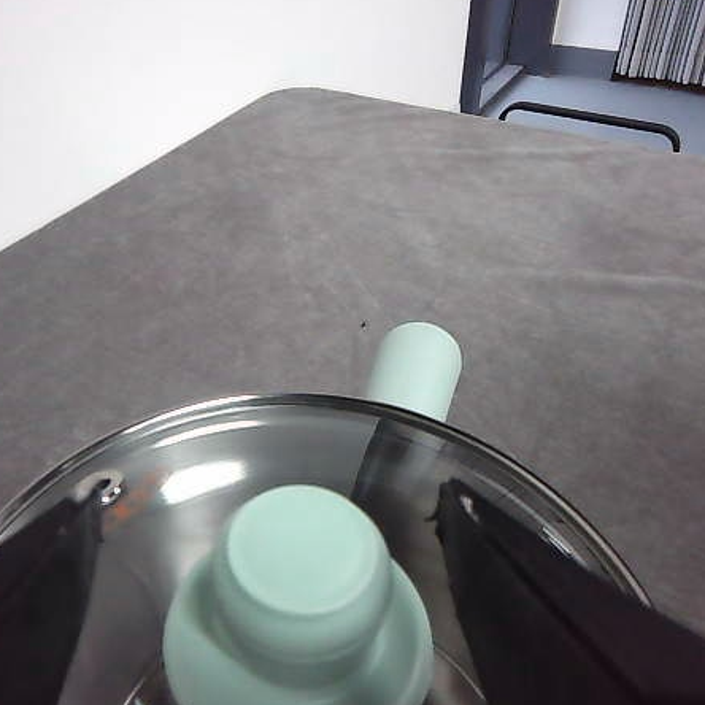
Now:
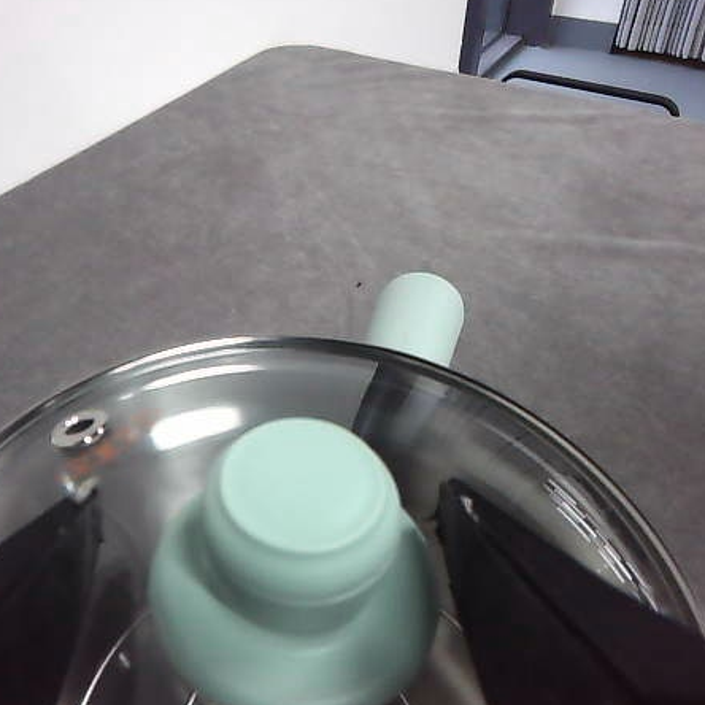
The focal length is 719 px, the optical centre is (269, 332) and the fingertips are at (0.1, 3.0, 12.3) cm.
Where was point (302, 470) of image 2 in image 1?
[303, 535]
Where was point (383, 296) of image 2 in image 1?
[383, 345]
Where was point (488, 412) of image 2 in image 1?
[482, 465]
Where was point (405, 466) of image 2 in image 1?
[404, 514]
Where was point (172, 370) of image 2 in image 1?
[182, 428]
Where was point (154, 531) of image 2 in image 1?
[168, 581]
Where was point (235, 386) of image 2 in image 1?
[243, 441]
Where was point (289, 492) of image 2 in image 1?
[291, 556]
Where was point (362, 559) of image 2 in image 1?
[359, 618]
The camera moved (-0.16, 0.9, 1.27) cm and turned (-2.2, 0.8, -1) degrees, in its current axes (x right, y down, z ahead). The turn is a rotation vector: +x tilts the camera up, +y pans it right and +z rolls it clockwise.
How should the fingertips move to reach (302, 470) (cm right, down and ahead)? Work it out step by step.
Match in image 1: (303, 535)
Lens distortion: small
Without the rotation = (303, 535) rotated by (2.2, -0.8, 1) degrees = (289, 506)
Disparity in y = 506 − 470 = 36 px
Pixels from centre = 506 − 332 = 174 px
Depth = (focal length × move down − pixels from centre × move ahead) / disparity = (719 × 0.9 − 174 × 1.27) / 36 = (647.1 − 220.98) / 36 = 426.12 / 36 = 11.8 cm
Right of the camera = (x − centre x) × depth / focal length = (302 − 269) × 11.8 / 719 = 0.5 cm
Down from the camera = (y − centre y) × depth / focal length = (470 − 332) × 11.8 / 719 = 2.3 cm
From the fingertips = (right, down, depth) − fingertips = (0.5, 2.3, 11.8) − (0.1, 3.0, 12.3) = (0.4, -0.7, -0.5) cm
Between the fingers? yes
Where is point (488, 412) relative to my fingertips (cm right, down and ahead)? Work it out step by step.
Match in image 1: (482, 465)
Lens distortion: small
Without the rotation = (482, 465) rotated by (2.2, -0.8, 1) degrees = (468, 440)
Disparity in y = 440 − 412 = 28 px
Pixels from centre = 440 − 332 = 108 px
Depth = (focal length × move down − pixels from centre × move ahead) / disparity = (719 × 0.9 − 108 × 1.27) / 28 = (647.1 − 137.16) / 28 = 509.94 / 28 = 18.2 cm
Right of the camera = (x − centre x) × depth / focal length = (488 − 269) × 18.2 / 719 = 5.5 cm
Down from the camera = (y − centre y) × depth / focal length = (412 − 332) × 18.2 / 719 = 2.0 cm
From the fingertips = (right, down, depth) − fingertips = (5.5, 2.0, 18.2) − (0.1, 3.0, 12.3) = (5.4, -1.0, 5.9) cm
Between the fingers? no
